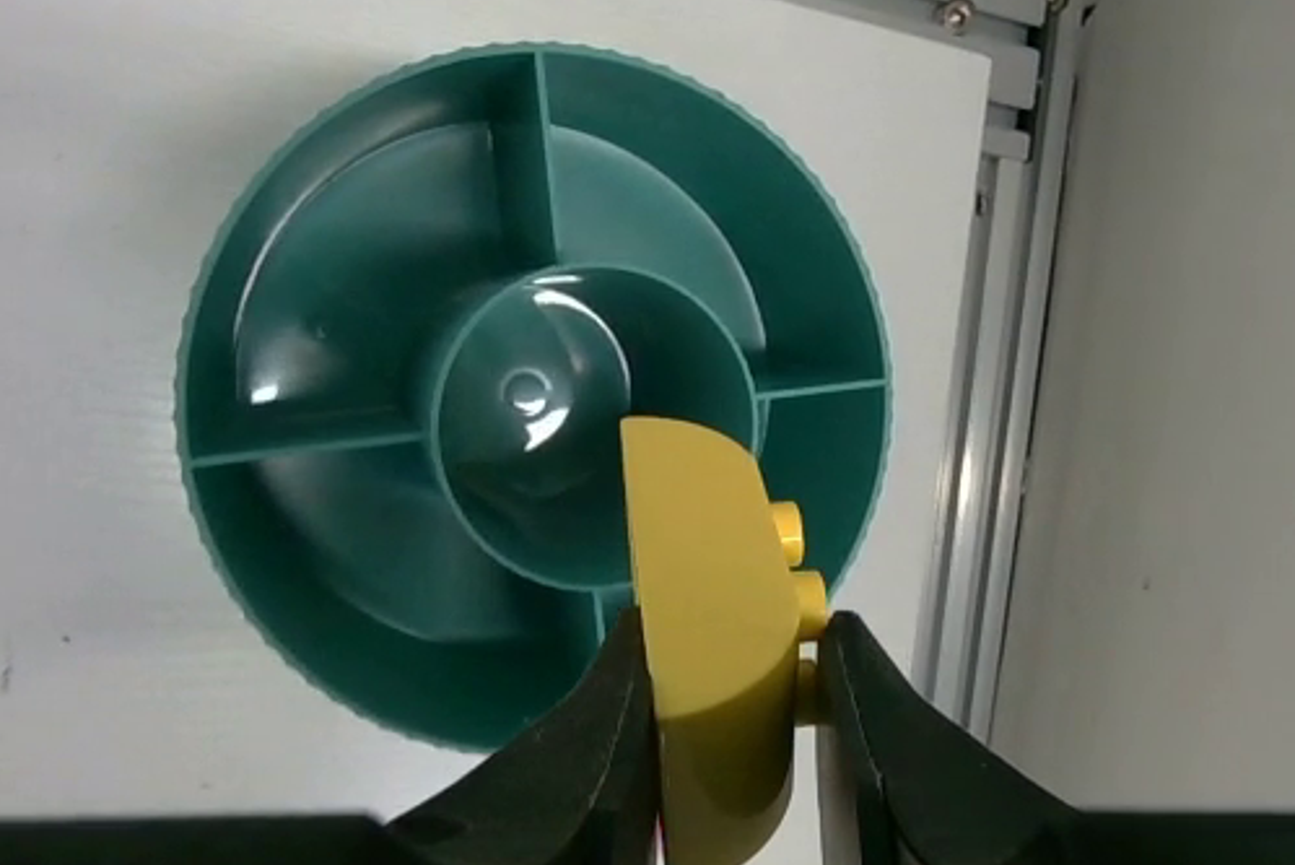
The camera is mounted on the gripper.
Would moving the gripper leftward in the image take it from the aluminium rail at (1003, 385) toward the yellow lego at (691, 541)?
=> Yes.
In a depth map where nearer surfaces are rendered brighter, which of the aluminium rail at (1003, 385) or the yellow lego at (691, 541) would appear darker?
=> The aluminium rail.
Would a person facing the camera see the aluminium rail at (1003, 385) to the left of the yellow lego at (691, 541)?
=> Yes.
If this were one lens of a stereo pair, which would show the larger disparity between left and right images: the aluminium rail at (1003, 385) or the yellow lego at (691, 541)?
=> The yellow lego.
